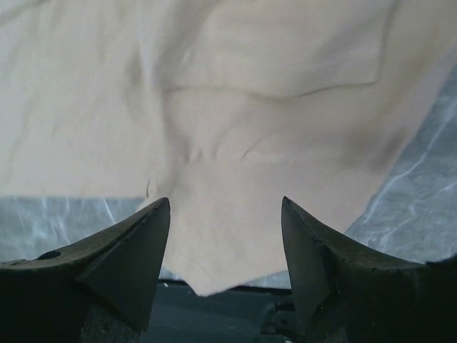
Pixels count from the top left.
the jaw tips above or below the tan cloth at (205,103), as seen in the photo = below
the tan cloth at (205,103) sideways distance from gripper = 0.018 meters to the left
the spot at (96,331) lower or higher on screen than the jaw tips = lower
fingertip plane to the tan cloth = 0.097 meters
